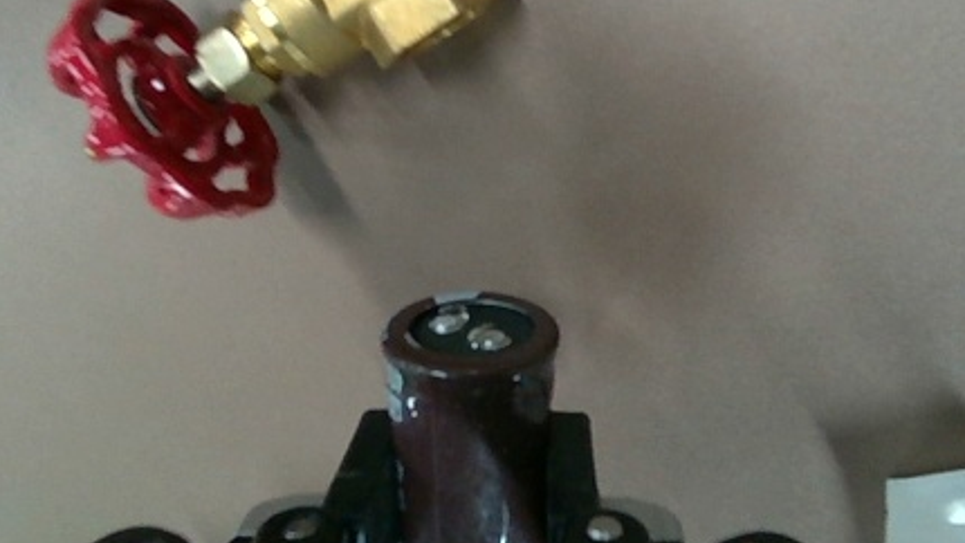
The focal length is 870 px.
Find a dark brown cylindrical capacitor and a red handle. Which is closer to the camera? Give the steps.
Dark brown cylindrical capacitor: pixel (467, 355), depth: about 14.0 cm
Red handle: pixel (189, 142), depth: about 16.1 cm
Depths: 14.0 < 16.1
Closer: dark brown cylindrical capacitor
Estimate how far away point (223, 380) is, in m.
0.22
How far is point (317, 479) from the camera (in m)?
0.22
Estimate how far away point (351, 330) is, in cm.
20.3
